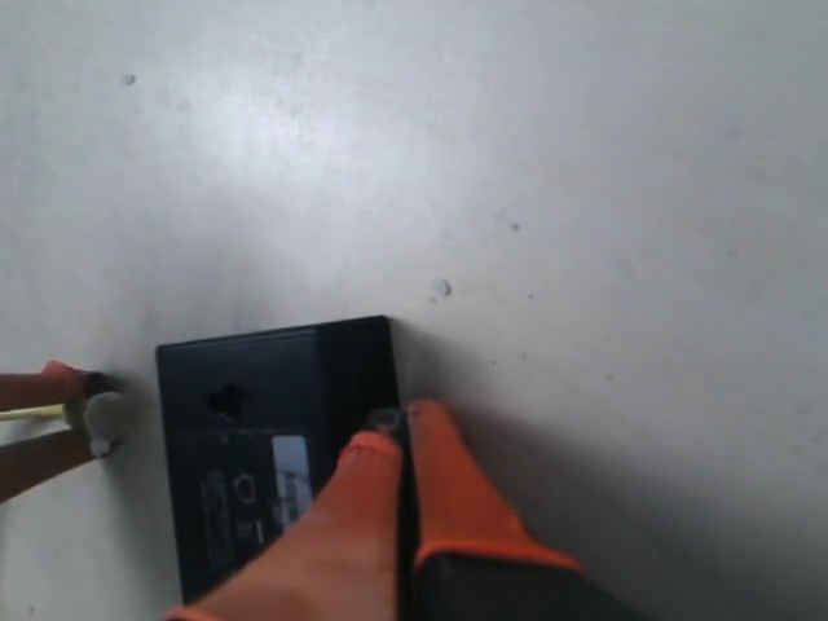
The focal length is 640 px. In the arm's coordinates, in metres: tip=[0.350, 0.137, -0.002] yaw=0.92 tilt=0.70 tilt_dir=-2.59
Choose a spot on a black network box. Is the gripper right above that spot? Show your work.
Black network box: pixel (263, 408)
Going straight down, the gripper lands at: (452, 433)
Offset right in the image ≈ -0.023 m
Offset up in the image ≈ 0.007 m
Image right, in the arm's axes = (cos(yaw), sin(yaw)) = (cos(0.92), sin(0.92)) = (0.606, 0.796)
Image up, in the arm's axes = (-sin(yaw), cos(yaw)) = (-0.796, 0.606)
Move = offset right · image right + offset up · image up = -0.023 · (0.606, 0.796) + 0.007 · (-0.796, 0.606) = (-0.020, -0.014) m
New position = tip + move = (0.350, 0.137) + (-0.020, -0.014) = (0.330, 0.123) m
Length of the move = √((-0.020)² + (-0.014)²) = 0.024 m
Lined up (within 0.02 m)? 0.024 ≥ 0.02, so no
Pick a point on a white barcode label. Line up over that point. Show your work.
White barcode label: pixel (291, 465)
Going straight down, the gripper lands at: (452, 433)
Offset right in the image ≈ -0.015 m
Offset up in the image ≈ -0.002 m
Image right, in the arm's axes = (cos(yaw), sin(yaw)) = (cos(0.92), sin(0.92)) = (0.606, 0.796)
Image up, in the arm's axes = (-sin(yaw), cos(yaw)) = (-0.796, 0.606)
Move = offset right · image right + offset up · image up = -0.015 · (0.606, 0.796) + (-0.002) · (-0.796, 0.606) = (-0.007, -0.013) m
New position = tip + move = (0.350, 0.137) + (-0.007, -0.013) = (0.343, 0.124) m
Length of the move = √((-0.007)² + (-0.013)²) = 0.015 m
Already lined up (within 0.02 m)? 0.015 < 0.02, so yes
